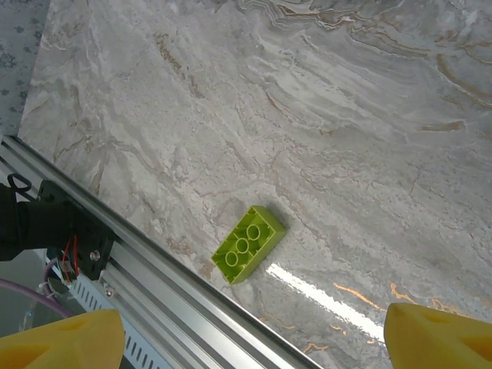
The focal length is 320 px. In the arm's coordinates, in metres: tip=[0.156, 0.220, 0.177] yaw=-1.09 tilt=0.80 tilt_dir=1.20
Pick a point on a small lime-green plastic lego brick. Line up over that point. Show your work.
Small lime-green plastic lego brick: at (259, 232)
Going straight down, the gripper lands at: (383, 272)
Error right in the picture ≈ -0.090 m
Error up in the picture ≈ 0.031 m
Picture right, in the arm's axes = (cos(yaw), sin(yaw)) = (cos(-1.09), sin(-1.09)) = (0.462, -0.887)
Picture up, in the arm's axes = (-sin(yaw), cos(yaw)) = (0.887, 0.462)
Move = error right · picture right + error up · picture up = -0.090 · (0.462, -0.887) + 0.031 · (0.887, 0.462) = (-0.014, 0.094) m
New position = tip + move = (0.156, 0.220) + (-0.014, 0.094) = (0.142, 0.314) m
Length of the move = √((-0.014)² + 0.094²) = 0.095 m
Lined up already (within 0.02 m)? 0.095 ≥ 0.02, so no
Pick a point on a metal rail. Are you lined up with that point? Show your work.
Metal rail: at (220, 349)
Going straight down, the gripper lands at: (383, 272)
Error right in the picture ≈ -0.152 m
Error up in the picture ≈ -0.077 m
Picture right, in the arm's axes = (cos(yaw), sin(yaw)) = (cos(-1.09), sin(-1.09)) = (0.462, -0.887)
Picture up, in the arm's axes = (-sin(yaw), cos(yaw)) = (0.887, 0.462)
Move = error right · picture right + error up · picture up = -0.152 · (0.462, -0.887) + (-0.077) · (0.887, 0.462) = (-0.139, 0.099) m
New position = tip + move = (0.156, 0.220) + (-0.139, 0.099) = (0.017, 0.319) m
Length of the move = √((-0.139)² + 0.099²) = 0.171 m
Lined up (within 0.02 m)? 0.171 ≥ 0.02, so no
